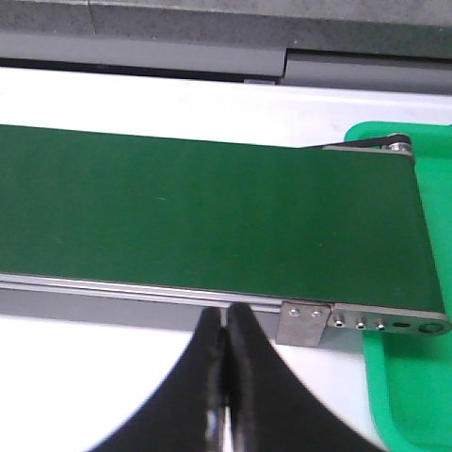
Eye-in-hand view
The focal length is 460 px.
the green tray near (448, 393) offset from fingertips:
6.4 inches to the right; 6.9 inches down; 7.2 inches forward
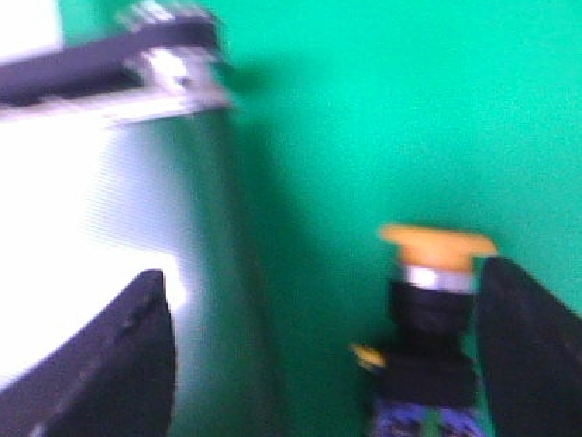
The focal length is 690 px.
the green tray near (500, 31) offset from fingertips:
2.6 inches to the right; 0.4 inches up; 6.6 inches forward
